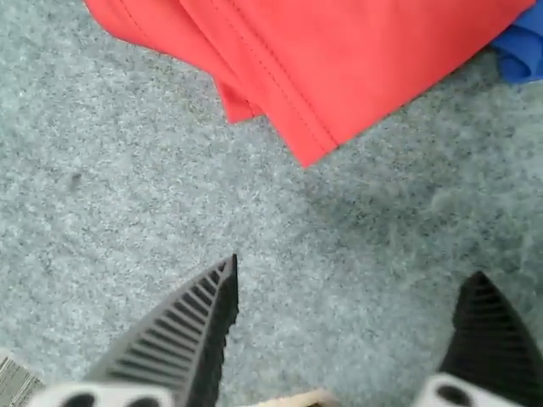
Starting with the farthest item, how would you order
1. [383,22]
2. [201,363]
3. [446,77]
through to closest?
1. [446,77]
2. [383,22]
3. [201,363]

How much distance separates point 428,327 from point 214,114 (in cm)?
14.0

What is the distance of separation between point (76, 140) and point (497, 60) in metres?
0.181

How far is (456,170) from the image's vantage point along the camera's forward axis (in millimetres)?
169

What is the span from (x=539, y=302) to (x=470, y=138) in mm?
87

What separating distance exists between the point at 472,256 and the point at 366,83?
0.096 meters

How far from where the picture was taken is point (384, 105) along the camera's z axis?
0.141 meters

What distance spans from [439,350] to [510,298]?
0.135ft

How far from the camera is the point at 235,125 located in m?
0.165

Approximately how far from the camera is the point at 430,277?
0.177m

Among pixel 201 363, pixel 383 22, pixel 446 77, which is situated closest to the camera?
pixel 201 363

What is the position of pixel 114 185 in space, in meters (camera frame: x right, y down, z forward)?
(-0.069, -0.009, 0.171)

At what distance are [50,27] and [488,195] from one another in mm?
203

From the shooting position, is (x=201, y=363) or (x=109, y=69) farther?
(x=109, y=69)

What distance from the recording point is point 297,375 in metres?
0.186

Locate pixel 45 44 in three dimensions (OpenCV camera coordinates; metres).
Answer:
(-0.095, -0.068, 0.162)

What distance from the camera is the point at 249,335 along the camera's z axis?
0.600 ft

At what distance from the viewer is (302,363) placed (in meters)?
0.184

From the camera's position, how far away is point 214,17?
134 millimetres

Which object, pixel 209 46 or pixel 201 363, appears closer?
pixel 201 363

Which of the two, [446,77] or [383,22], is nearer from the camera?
[383,22]

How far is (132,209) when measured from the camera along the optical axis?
17.3 centimetres

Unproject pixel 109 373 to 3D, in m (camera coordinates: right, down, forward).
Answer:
(-0.032, 0.034, 0.078)
